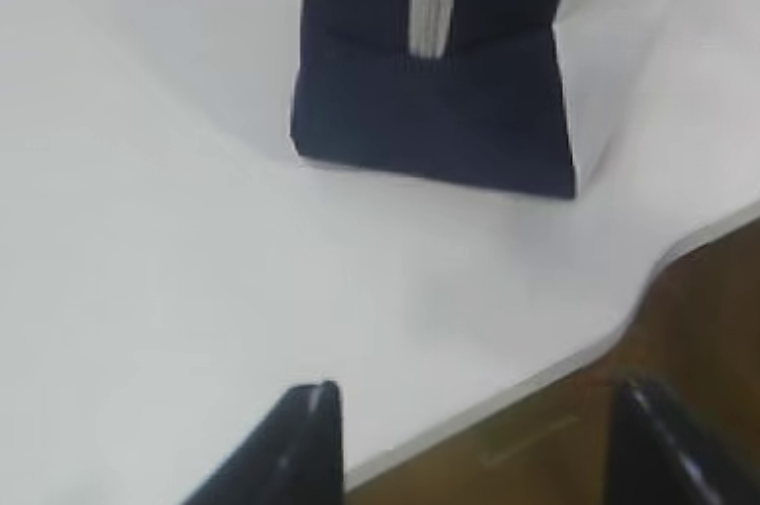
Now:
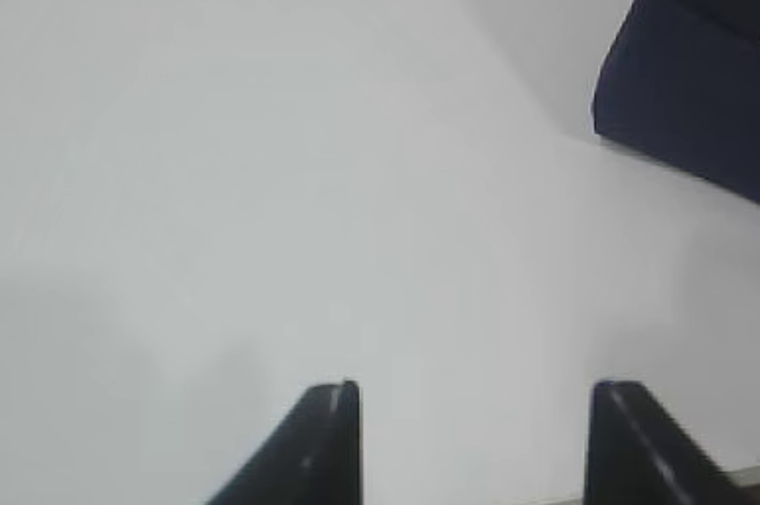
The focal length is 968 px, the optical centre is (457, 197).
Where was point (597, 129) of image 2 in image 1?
[299, 152]
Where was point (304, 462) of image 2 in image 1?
on the gripper
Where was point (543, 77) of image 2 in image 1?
[241, 119]
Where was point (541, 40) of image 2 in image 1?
[231, 86]
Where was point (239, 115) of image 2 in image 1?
out of view
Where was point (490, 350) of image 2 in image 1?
[251, 373]
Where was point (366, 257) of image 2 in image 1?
[113, 325]
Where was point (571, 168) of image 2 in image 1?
[286, 194]
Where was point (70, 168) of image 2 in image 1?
out of view
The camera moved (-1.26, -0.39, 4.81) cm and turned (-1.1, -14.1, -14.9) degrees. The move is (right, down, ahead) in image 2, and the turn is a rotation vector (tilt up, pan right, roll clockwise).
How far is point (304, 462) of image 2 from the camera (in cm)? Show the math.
Same point in image 1: it moves with the camera, so can't triangulate
Depth ≈ 9.4 cm
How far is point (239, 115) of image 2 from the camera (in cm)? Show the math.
Same point in image 1: out of view, so can't triangulate
Depth ≈ 44.6 cm
